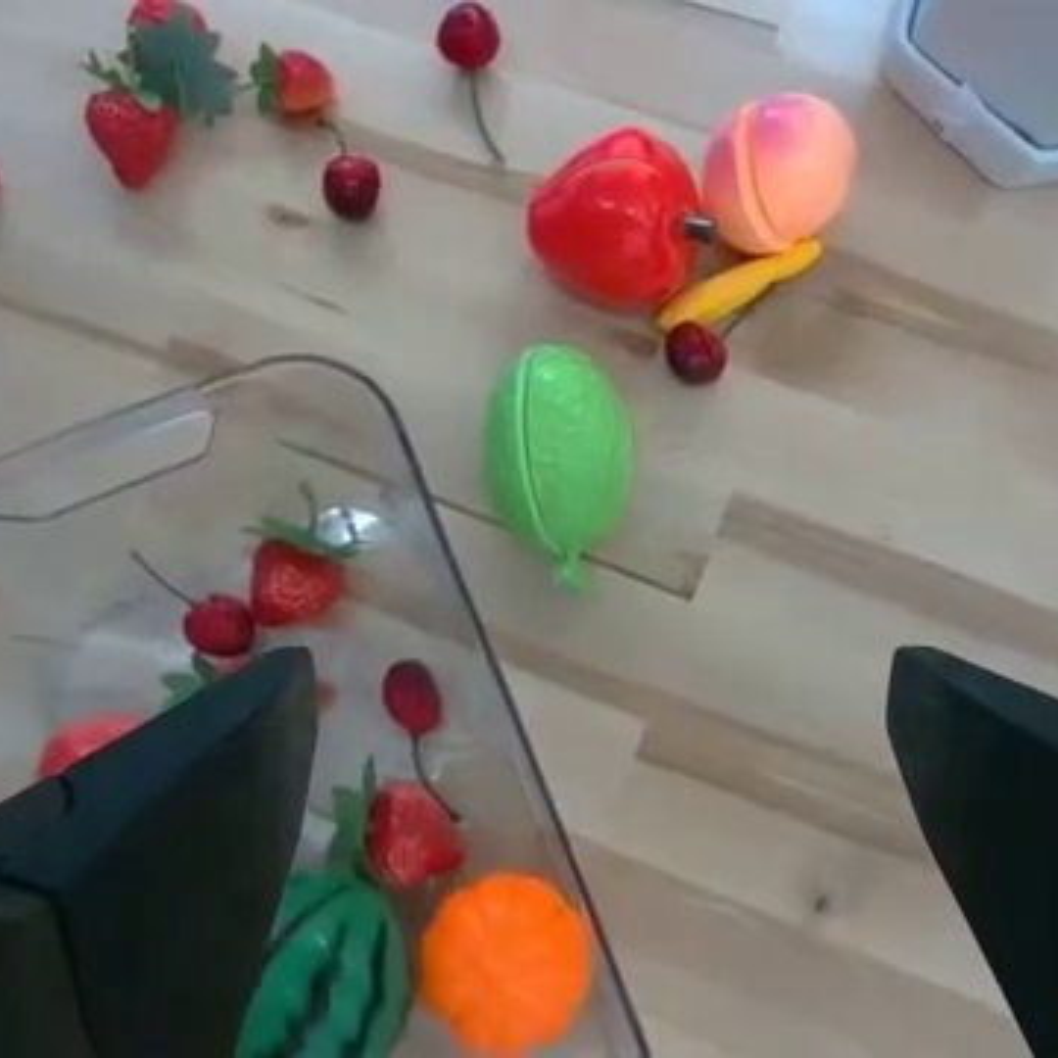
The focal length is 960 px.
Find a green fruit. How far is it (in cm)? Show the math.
Pixel: (559, 436)
Edge pixels: (559, 345), (559, 580)
Span in the image = 580 - 345 = 235 px
True span ~ 7.8 cm
Depth = focal length * true span / span in the image = 960 * 7.8 / 235 = 31.9 cm
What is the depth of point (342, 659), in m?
0.34
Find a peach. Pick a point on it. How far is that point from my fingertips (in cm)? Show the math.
Where the fingertips would meet: pixel (632, 683), depth ~ 10.9 cm
Peach: pixel (783, 148), depth ~ 32.9 cm
Forward = object depth - fingertip depth = 32.9 - 10.9 = 22.0 cm
Right of the fingertips ~ 7.4 cm
Down from the fingertips ~ -14.7 cm
Straight-line distance = sqrt(forward**2 + right**2 + down**2) = sqrt(22.0**2 + 7.4**2 + (-14.7)**2) = 27.5 cm
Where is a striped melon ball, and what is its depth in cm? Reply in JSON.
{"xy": [330, 1000], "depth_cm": 25.9}
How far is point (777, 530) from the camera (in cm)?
34.2
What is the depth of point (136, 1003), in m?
0.07
